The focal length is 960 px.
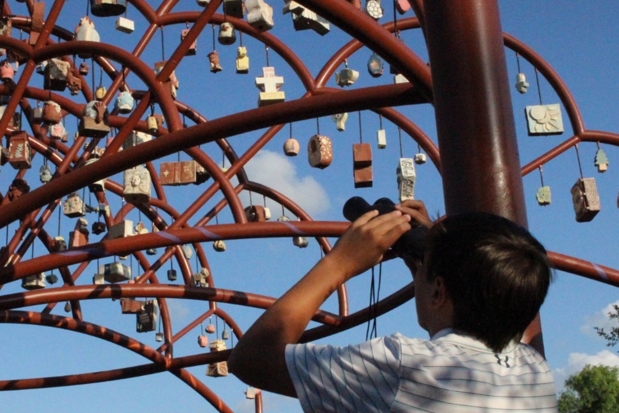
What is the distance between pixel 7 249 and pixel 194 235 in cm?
320

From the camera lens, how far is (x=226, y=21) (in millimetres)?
13176

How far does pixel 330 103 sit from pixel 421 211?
5.26 m

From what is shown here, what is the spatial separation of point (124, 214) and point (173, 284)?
4.55 metres

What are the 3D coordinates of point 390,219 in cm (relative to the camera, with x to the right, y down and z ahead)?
(18, 3, 221)

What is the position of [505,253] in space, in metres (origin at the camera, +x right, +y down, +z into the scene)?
(0.42, 0.10, 2.09)

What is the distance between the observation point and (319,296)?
2061 millimetres

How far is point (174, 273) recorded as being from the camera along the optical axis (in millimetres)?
19493

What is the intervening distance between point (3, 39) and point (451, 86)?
7.17m

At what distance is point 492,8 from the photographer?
14.3 ft

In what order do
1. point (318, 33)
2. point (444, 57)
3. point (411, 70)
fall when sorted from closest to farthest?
point (444, 57) < point (411, 70) < point (318, 33)

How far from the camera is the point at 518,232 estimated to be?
2.15 m

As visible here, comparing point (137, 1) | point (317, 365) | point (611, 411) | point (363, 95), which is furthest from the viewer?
point (611, 411)

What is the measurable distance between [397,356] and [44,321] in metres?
14.4

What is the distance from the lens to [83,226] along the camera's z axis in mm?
16666

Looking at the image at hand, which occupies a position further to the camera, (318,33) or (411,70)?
(318,33)

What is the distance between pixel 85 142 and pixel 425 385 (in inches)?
603

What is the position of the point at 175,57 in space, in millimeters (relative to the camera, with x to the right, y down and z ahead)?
(-1477, -1652, 10571)

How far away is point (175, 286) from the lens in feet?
47.0

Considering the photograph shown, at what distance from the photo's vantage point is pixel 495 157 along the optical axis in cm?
395

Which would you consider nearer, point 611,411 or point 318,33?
point 318,33

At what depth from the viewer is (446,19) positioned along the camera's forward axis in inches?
168
